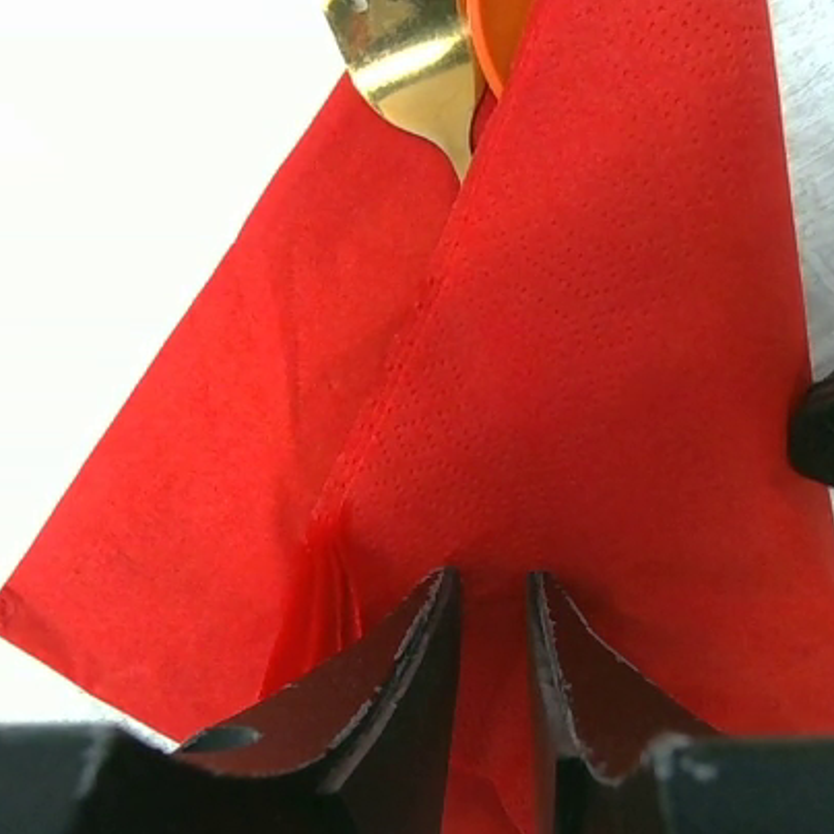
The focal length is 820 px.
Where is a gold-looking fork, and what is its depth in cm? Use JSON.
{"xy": [405, 40], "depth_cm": 13.2}
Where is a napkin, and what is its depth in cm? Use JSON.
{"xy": [537, 368], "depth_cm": 14.2}
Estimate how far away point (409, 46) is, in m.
0.13
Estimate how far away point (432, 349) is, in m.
0.14
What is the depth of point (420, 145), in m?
0.14
